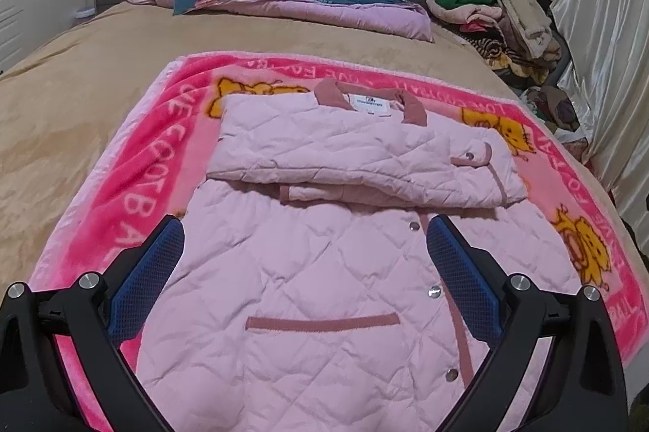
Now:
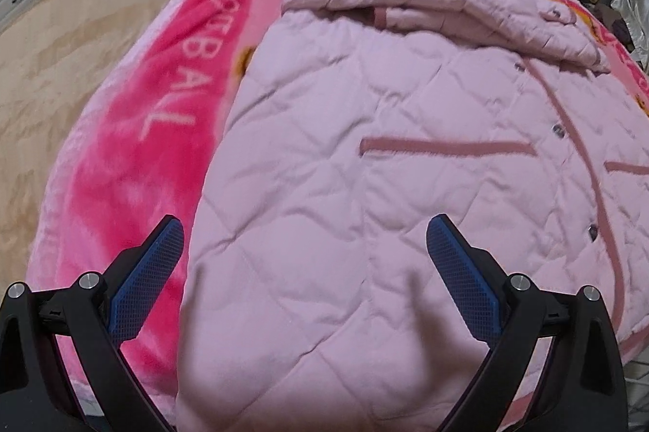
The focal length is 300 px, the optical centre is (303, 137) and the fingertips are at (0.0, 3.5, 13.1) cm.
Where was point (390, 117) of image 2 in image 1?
[273, 298]
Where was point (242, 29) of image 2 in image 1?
[174, 187]
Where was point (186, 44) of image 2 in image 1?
[126, 200]
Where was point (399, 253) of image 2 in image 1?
[265, 396]
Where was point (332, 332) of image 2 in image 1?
out of view
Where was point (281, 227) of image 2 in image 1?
[190, 374]
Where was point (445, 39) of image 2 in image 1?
[343, 207]
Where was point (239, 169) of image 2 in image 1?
[163, 335]
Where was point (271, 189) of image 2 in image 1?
[184, 349]
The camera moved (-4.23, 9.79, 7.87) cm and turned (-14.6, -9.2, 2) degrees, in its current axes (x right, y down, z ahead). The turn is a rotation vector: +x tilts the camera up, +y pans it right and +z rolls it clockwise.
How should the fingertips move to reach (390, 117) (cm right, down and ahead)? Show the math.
In image 1: (273, 298)
Lens distortion: too large to triangulate
Depth ≈ 20.5 cm
Right of the camera ≈ 6.2 cm
Down from the camera ≈ -1.4 cm
Offset = (right, down, depth) − fingertips = (6.2, -1.4, 20.5) − (0.0, 3.5, 13.1) = (6.2, -4.9, 7.4) cm
Would the fingertips close on that exact spot? no
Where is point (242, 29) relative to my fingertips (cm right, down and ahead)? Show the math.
In image 1: (174, 187)
Lens distortion: too large to triangulate
Depth ≈ 32.6 cm
Right of the camera ≈ -7.0 cm
Down from the camera ≈ -12.5 cm
Offset = (right, down, depth) − fingertips = (-7.0, -12.5, 32.6) − (0.0, 3.5, 13.1) = (-7.0, -16.0, 19.5) cm
Would the fingertips close on that exact spot? no
